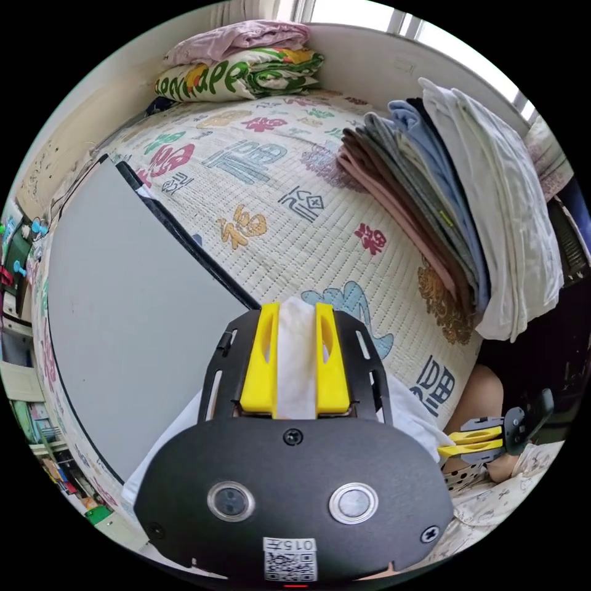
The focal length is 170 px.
the point at (215, 336) depth estimate	7 in
depth of the point at (380, 253)	9 in
depth of the point at (363, 311)	8 in
distance the point at (363, 311) to the point at (380, 155)	10 in
sensor-to-point at (388, 239) distance	9 in
depth at the point at (380, 155)	8 in
lens-to-point at (428, 406) distance	7 in
the point at (416, 263) distance to camera	9 in
